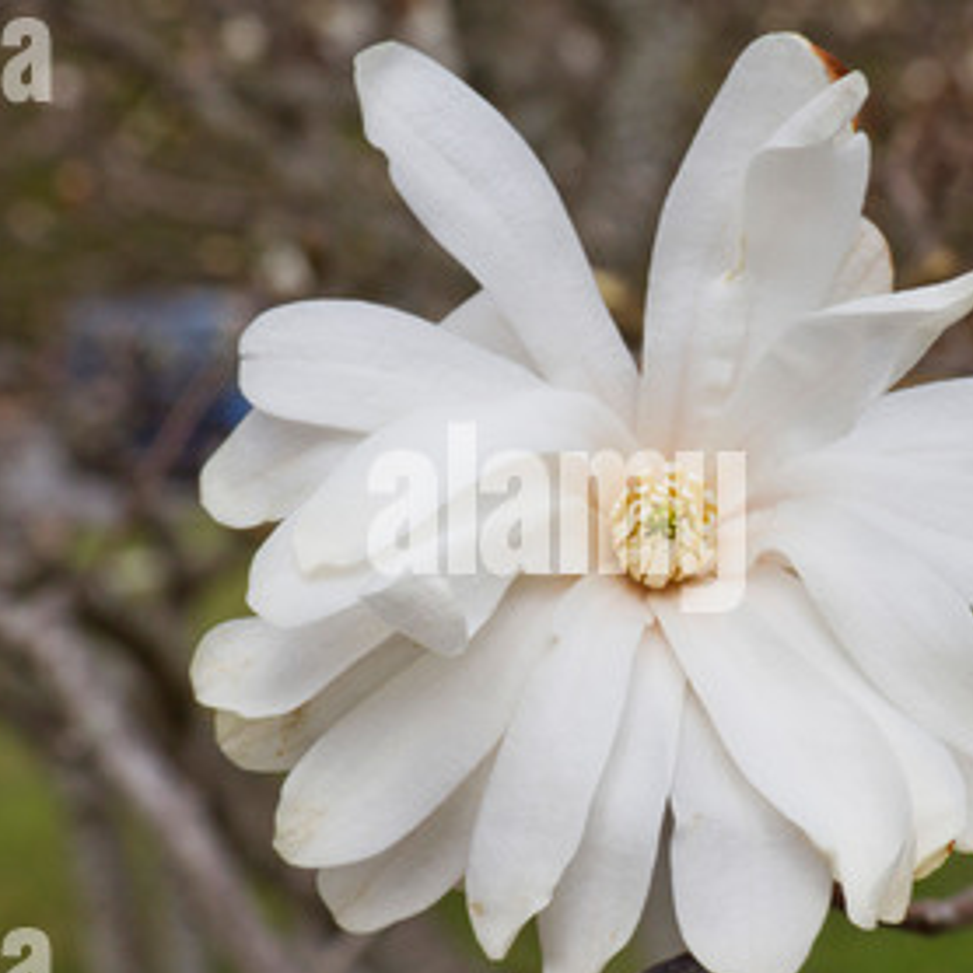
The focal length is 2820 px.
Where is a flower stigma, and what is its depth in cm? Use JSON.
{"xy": [663, 526], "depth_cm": 29.4}
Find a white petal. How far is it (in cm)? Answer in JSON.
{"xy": [715, 232], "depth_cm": 29.4}
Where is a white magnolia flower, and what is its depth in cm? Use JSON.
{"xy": [621, 652], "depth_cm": 28.3}
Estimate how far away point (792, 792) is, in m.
0.273
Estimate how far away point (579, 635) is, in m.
0.283
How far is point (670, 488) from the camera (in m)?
0.299
